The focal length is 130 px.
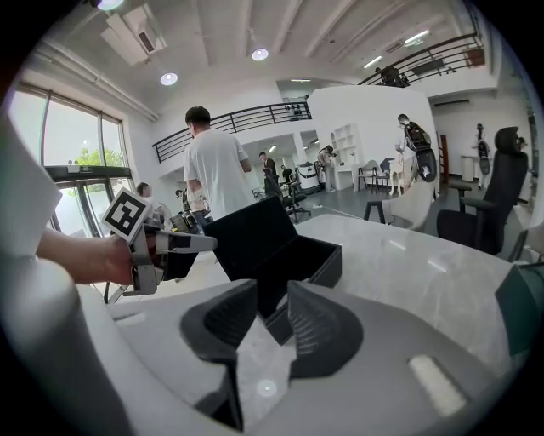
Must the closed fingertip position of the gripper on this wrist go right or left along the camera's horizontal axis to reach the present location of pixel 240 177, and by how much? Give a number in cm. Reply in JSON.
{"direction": "left", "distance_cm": 23.9}

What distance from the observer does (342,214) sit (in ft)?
7.501

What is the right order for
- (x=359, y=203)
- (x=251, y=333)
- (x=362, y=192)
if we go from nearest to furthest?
(x=251, y=333)
(x=359, y=203)
(x=362, y=192)

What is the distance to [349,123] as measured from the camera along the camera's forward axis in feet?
9.331

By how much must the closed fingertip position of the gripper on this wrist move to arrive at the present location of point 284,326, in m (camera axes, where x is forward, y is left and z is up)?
(0.058, -0.026, -0.119)

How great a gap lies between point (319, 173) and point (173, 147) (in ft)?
17.693

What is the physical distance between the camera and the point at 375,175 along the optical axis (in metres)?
2.643

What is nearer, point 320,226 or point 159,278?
point 159,278

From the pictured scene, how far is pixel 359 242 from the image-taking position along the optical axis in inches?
14.61

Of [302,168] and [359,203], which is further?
[302,168]

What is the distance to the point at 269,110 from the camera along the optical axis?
4.068 meters

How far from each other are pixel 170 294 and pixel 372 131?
4.380m

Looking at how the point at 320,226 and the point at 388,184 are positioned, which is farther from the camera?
the point at 388,184

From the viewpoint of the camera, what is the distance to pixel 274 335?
0.156 metres

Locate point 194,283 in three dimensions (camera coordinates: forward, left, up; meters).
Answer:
(0.419, 0.303, -0.259)

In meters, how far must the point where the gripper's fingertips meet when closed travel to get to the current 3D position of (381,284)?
0.288

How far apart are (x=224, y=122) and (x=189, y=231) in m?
3.976

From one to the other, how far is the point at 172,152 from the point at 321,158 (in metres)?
5.242

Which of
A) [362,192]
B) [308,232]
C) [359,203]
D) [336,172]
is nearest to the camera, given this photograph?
[308,232]

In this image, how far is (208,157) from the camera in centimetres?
84.8

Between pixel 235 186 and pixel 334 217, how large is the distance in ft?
2.371

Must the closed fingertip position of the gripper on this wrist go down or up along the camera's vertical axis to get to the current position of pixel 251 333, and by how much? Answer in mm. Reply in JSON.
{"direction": "down", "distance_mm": 181}

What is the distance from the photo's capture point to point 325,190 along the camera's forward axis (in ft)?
14.158

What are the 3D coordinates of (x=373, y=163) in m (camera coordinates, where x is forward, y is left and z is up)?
(2.762, -2.722, 1.457)

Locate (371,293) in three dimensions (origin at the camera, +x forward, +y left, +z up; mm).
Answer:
(207, -211, -161)

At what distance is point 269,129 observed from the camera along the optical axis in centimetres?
415.3

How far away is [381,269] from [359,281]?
6.9 cm
